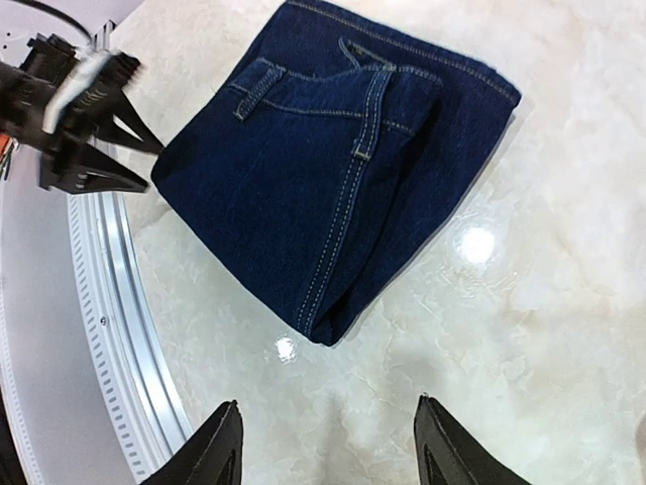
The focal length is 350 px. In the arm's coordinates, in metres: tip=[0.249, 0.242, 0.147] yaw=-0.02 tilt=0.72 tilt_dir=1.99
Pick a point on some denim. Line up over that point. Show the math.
Denim: pixel (348, 131)
Spot straight below the gripper: (401, 357)
Offset right in the picture ≈ -0.016 m
Offset up in the picture ≈ 0.141 m
Picture right, in the arm's axes = (cos(yaw), sin(yaw)) = (cos(-0.02), sin(-0.02)) = (1.000, -0.020)
Picture up, in the arm's axes = (-sin(yaw), cos(yaw)) = (0.020, 1.000)
Move = offset right × picture right + offset up × picture up = -0.016 × (1.000, -0.020) + 0.141 × (0.020, 1.000) = (-0.013, 0.141) m
New position = tip + move = (0.249, 0.242) + (-0.013, 0.141) = (0.236, 0.383) m
Distance to move = √((-0.013)² + 0.141²) = 0.142 m
Already lined up (within 0.02 m)? 0.142 ≥ 0.02, so no
